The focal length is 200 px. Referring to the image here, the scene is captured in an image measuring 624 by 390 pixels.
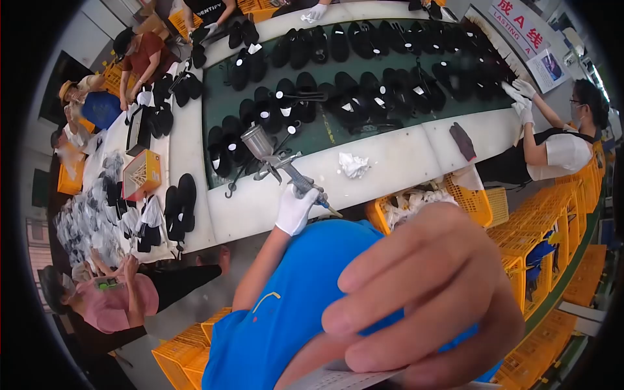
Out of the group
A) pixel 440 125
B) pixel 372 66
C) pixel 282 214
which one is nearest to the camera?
pixel 282 214

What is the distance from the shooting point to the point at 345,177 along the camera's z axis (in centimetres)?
73.5

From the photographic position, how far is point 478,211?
87.9cm

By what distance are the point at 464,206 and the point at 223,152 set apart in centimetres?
134.1

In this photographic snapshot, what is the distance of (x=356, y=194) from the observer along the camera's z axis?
28.54 inches

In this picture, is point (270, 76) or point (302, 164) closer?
point (302, 164)

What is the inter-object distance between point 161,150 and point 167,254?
1.720 feet

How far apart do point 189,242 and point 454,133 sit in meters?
1.263

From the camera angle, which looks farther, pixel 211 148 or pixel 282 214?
pixel 211 148

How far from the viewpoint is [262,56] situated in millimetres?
794

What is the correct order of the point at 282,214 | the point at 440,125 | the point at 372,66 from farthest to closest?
the point at 372,66, the point at 440,125, the point at 282,214

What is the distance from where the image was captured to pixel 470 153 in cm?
69.9

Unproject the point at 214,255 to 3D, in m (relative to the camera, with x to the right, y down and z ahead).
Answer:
(-0.923, 0.523, 1.412)

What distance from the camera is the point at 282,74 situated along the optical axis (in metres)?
0.820

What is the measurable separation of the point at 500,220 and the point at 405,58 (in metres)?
1.095

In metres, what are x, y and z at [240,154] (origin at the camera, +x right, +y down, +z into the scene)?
(-0.357, -0.156, 0.771)

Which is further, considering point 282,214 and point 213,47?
point 213,47

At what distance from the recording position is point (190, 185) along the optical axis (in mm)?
733

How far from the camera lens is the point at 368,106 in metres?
0.779

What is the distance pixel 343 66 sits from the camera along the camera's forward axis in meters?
0.825

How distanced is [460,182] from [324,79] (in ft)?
3.021

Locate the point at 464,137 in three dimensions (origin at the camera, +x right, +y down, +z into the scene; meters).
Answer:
(0.612, -0.240, 0.700)

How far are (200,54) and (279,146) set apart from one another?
85.3cm
